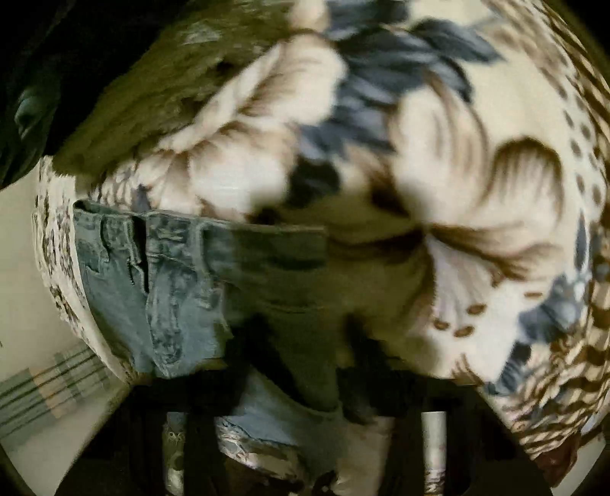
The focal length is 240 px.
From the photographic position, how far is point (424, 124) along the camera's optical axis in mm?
83

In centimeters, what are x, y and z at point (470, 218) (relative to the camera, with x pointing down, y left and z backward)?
(-1.9, -7.4, -8.4)

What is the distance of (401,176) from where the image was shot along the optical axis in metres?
0.093

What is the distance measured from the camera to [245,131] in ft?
0.385

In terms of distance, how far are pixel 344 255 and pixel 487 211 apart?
0.241 feet

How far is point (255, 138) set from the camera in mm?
116

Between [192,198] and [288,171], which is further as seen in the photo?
[192,198]

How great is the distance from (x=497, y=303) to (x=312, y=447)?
16.8 centimetres

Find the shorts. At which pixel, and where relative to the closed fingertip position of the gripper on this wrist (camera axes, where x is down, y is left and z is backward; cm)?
(164, 290), offset (-1.2, 11.3, -3.7)

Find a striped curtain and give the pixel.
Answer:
(50, 385)

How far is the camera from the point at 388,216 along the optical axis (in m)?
0.100

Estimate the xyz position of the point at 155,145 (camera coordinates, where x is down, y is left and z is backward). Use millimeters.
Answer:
(-97, 126, -155)

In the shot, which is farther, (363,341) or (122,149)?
(122,149)

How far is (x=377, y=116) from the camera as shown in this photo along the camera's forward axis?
0.091 meters

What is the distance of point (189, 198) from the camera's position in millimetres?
143

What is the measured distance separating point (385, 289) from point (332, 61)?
0.403ft

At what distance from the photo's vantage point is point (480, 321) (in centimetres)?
9.0

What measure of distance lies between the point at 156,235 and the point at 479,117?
0.731 feet

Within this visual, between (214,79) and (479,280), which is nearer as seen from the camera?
(479,280)
